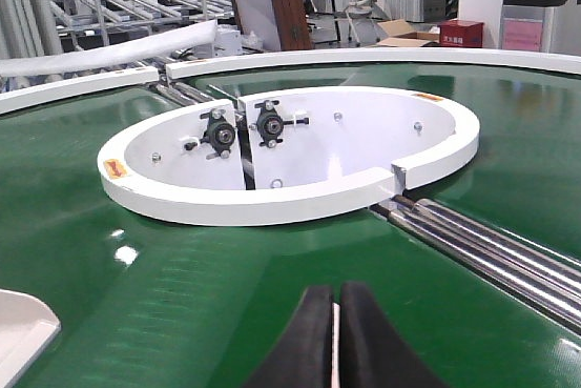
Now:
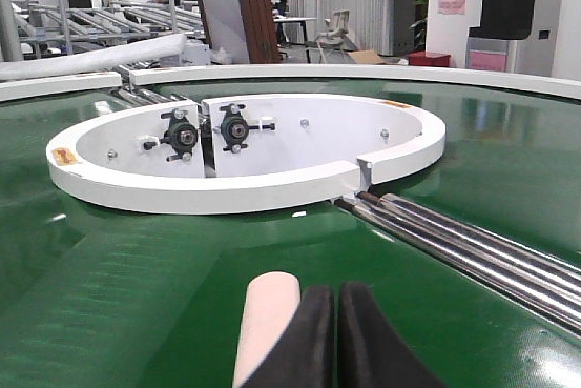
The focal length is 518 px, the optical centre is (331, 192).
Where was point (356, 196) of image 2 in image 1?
[391, 199]
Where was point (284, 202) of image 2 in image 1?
[323, 212]
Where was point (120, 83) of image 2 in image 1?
[157, 77]
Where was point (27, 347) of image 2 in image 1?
[100, 366]
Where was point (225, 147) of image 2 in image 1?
[261, 142]
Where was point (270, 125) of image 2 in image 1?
[304, 120]
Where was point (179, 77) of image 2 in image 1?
[213, 68]
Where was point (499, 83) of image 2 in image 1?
[534, 64]
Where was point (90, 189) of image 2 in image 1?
[142, 203]
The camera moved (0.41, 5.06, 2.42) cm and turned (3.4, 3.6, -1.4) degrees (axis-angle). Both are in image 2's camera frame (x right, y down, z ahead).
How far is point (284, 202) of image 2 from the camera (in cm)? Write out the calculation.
Match in image 1: (323, 212)
Lens distortion: small
With the camera's turn undone = (323, 212) rotated by (-3.4, -3.6, 1.4) degrees = (289, 242)
Parallax in y = 242 - 202 = 40 px
Pixels from centre = 242 - 192 = 50 px
Depth = (focal length * move down - pixels from centre * move ahead) / parallax = (518 * 5.06 - 50 * 2.42) / 40 = (2621.08 - 121) / 40 = 2500.08 / 40 = 62.5 cm
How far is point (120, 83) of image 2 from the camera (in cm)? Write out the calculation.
Match in image 1: (157, 77)
Lens distortion: small
With the camera's turn undone = (157, 77) rotated by (-3.4, -3.6, 1.4) degrees = (125, 102)
Parallax in y = 102 - 83 = 19 px
Pixels from centre = 102 - 192 = -90 px
Depth = (focal length * move down - pixels from centre * move ahead) / parallax = (518 * 5.06 - (-90) * 2.42) / 19 = (2621.08 - (-217.8)) / 19 = 2838.88 / 19 = 149.4 cm
